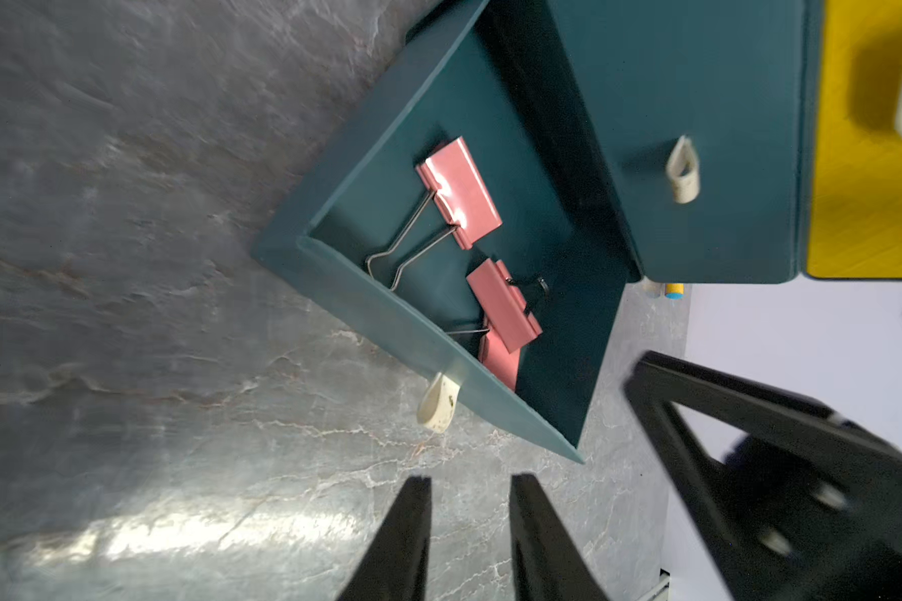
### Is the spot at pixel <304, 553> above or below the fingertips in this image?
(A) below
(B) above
A

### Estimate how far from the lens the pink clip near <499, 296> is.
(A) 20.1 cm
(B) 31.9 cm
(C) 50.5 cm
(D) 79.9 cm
A

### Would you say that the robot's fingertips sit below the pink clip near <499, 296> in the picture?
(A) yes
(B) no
A

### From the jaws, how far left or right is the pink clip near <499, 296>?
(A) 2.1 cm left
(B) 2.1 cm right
B

